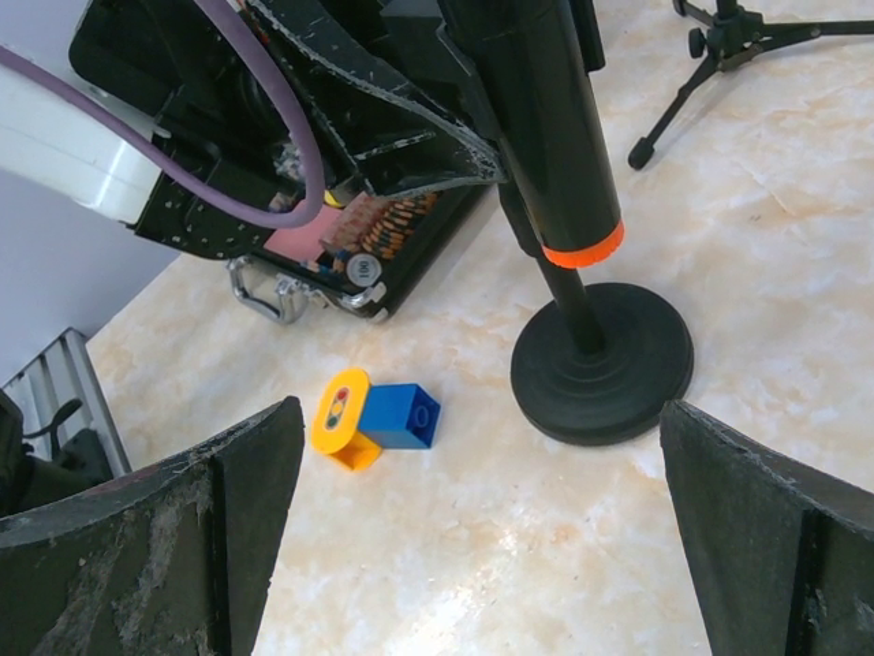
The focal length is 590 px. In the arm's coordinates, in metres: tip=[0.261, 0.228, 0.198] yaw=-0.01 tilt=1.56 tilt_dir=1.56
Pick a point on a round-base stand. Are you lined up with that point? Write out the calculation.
Round-base stand: pixel (591, 395)
Going straight down, the gripper lands at: (642, 604)
Offset right in the image ≈ -0.007 m
Offset up in the image ≈ 0.110 m
Image right, in the arm's axes = (cos(yaw), sin(yaw)) = (cos(-0.01), sin(-0.01)) = (1.000, -0.010)
Image up, in the arm's axes = (-sin(yaw), cos(yaw)) = (0.010, 1.000)
Move = offset right × image right + offset up × image up = -0.007 × (1.000, -0.010) + 0.110 × (0.010, 1.000) = (-0.006, 0.110) m
Target = tip + move = (0.261, 0.228) + (-0.006, 0.110) = (0.255, 0.338) m
Length of the move = √((-0.006)² + 0.110²) = 0.110 m
Lined up (within 0.02 m)? 0.110 ≥ 0.02, so no
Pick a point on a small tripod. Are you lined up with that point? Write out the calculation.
Small tripod: pixel (740, 37)
Going straight down, the gripper lands at: (642, 604)
Offset right in the image ≈ 0.145 m
Offset up in the image ≈ 0.365 m
Image right, in the arm's axes = (cos(yaw), sin(yaw)) = (cos(-0.01), sin(-0.01)) = (1.000, -0.010)
Image up, in the arm's axes = (-sin(yaw), cos(yaw)) = (0.010, 1.000)
Move = offset right × image right + offset up × image up = 0.145 × (1.000, -0.010) + 0.365 × (0.010, 1.000) = (0.149, 0.364) m
Target = tip + move = (0.261, 0.228) + (0.149, 0.364) = (0.410, 0.592) m
Length of the move = √(0.149² + 0.364²) = 0.393 m
Lined up (within 0.02 m)? 0.393 ≥ 0.02, so no
